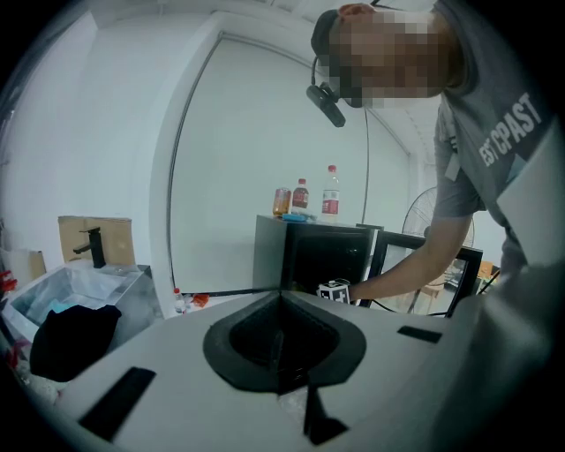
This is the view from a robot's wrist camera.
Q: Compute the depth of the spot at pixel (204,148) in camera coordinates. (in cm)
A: 67.2
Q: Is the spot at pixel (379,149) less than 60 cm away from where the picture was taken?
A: no
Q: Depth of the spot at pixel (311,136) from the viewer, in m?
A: 0.950
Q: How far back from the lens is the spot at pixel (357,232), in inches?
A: 16.1
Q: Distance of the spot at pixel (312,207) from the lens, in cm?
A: 105.4
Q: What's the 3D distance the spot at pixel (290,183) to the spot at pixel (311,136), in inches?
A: 17.8
